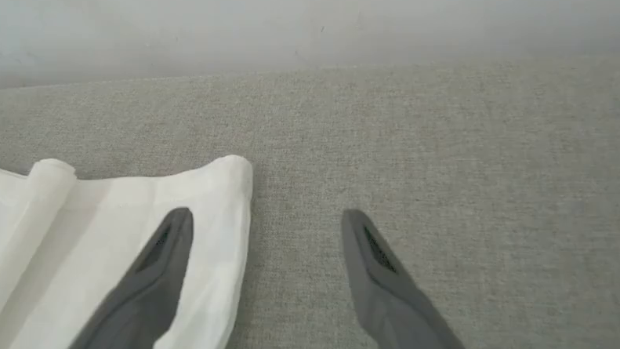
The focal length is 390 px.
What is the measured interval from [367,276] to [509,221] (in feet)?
0.430

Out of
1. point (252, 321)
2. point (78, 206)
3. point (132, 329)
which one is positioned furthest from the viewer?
point (78, 206)

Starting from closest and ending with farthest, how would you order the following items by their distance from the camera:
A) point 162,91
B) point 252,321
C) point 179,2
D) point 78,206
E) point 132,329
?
point 132,329
point 252,321
point 78,206
point 162,91
point 179,2

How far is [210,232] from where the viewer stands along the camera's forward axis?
0.644 feet

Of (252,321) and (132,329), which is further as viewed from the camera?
(252,321)

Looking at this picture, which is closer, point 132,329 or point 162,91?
point 132,329

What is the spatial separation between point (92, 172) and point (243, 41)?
20.2cm

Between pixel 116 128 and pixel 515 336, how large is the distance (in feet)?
0.841

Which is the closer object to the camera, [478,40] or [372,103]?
[372,103]

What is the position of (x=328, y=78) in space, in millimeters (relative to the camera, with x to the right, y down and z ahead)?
(12, -64, 260)

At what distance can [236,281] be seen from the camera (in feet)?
0.593

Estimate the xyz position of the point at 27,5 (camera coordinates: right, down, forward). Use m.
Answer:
(-0.266, -0.160, 0.332)

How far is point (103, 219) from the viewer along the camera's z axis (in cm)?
21.3

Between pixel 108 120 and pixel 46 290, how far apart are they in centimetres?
12.4

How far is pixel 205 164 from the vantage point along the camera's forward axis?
23.0 centimetres

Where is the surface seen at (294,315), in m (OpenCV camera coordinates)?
(-0.007, 0.064, 0.176)

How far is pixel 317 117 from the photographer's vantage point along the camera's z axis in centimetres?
24.1

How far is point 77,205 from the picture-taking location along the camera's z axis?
22.0 centimetres

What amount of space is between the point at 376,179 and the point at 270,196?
57mm

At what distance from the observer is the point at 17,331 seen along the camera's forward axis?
0.181 meters

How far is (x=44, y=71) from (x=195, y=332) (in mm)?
406

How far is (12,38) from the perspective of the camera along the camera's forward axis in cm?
37.0

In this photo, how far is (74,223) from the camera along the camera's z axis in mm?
213
